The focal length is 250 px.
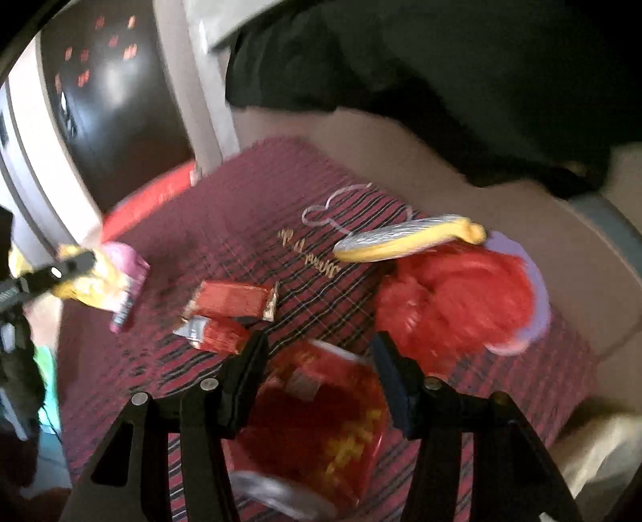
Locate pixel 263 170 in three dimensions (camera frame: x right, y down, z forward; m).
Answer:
(-0.088, -0.157, 0.353)

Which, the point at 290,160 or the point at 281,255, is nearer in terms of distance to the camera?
the point at 281,255

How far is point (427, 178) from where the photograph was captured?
233mm

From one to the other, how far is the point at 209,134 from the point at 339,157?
0.504m

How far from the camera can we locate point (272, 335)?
0.185 meters

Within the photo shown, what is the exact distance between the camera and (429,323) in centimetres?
12.3

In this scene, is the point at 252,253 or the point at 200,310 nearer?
the point at 200,310

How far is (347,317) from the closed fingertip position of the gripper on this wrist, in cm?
6.4

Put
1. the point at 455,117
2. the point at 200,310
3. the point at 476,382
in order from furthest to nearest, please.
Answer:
the point at 200,310 → the point at 476,382 → the point at 455,117

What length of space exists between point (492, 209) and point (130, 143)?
2.256m

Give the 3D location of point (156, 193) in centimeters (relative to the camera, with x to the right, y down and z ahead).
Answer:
(-124.1, -59.7, 151.4)

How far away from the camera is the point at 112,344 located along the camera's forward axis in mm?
190

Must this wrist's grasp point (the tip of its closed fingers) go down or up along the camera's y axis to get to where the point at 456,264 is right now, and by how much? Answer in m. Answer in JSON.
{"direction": "up", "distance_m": 0.041}

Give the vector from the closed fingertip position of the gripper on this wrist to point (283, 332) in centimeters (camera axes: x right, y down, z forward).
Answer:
(-2.9, 1.0, 5.8)

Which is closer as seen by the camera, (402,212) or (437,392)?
(437,392)

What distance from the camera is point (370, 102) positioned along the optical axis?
0.206 metres

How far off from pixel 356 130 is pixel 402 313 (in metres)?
0.249

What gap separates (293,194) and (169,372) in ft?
0.819

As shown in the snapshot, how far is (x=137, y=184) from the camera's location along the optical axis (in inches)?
62.59

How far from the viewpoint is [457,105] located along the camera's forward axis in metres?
0.103

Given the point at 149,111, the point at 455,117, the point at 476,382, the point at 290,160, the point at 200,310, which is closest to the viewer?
the point at 455,117

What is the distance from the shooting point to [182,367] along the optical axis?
16.9cm

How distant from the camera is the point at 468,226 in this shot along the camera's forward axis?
0.130 meters

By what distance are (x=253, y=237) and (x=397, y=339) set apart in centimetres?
19.0

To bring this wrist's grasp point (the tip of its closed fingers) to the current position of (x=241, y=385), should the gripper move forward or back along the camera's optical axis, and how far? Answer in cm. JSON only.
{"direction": "back", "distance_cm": 5.5}

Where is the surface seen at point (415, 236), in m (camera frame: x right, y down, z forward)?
(0.058, -0.021, 0.139)

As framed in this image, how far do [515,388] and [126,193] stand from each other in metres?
2.428
